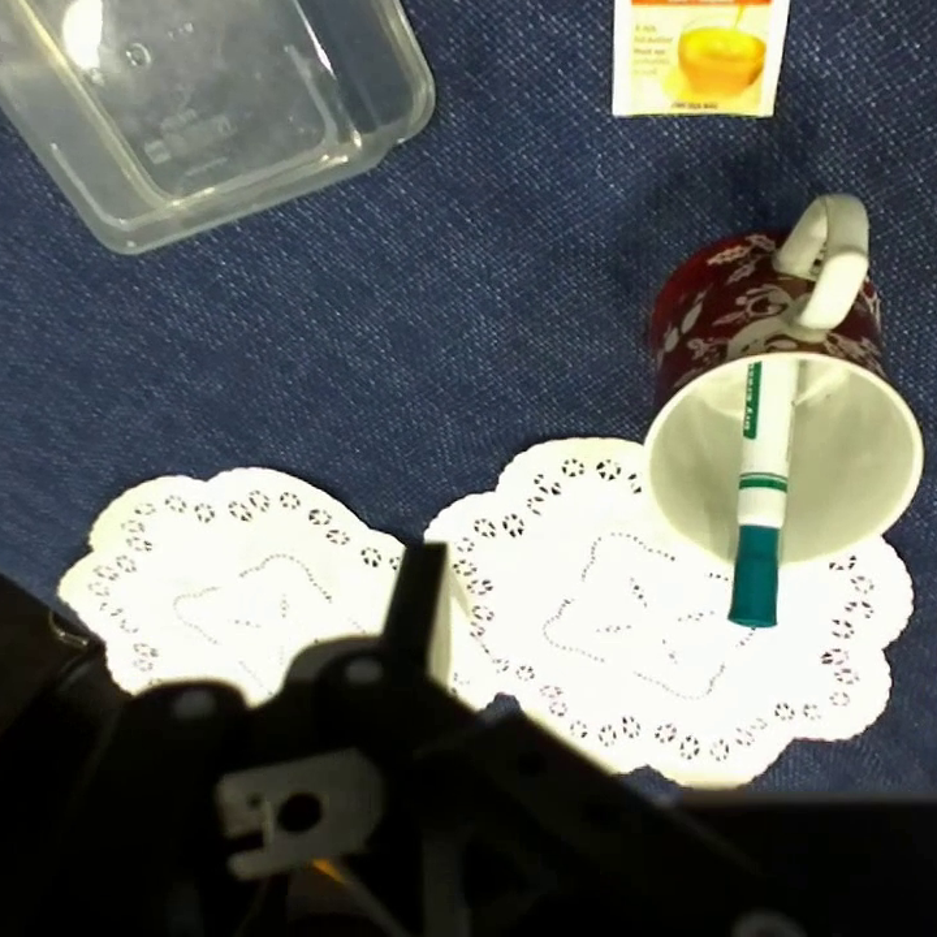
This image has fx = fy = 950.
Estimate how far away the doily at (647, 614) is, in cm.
50.3
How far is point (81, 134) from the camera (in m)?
0.299
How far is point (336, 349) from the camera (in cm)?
41.8
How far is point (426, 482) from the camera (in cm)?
45.7
